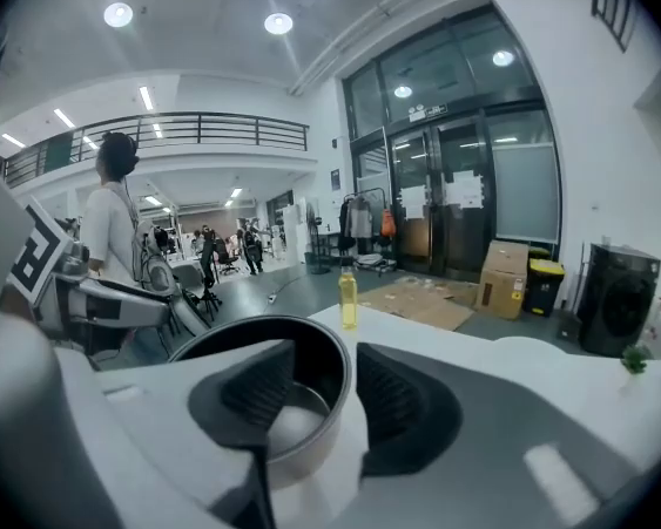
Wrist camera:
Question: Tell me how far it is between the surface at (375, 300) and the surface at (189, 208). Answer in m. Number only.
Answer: 6.467

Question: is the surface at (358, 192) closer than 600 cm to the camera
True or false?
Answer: true

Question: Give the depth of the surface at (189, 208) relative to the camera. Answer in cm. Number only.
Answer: 486.4

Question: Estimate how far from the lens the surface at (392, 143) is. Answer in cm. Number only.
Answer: 269.0

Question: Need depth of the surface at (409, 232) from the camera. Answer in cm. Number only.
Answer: 295.0

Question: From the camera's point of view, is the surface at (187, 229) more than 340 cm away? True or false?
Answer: true

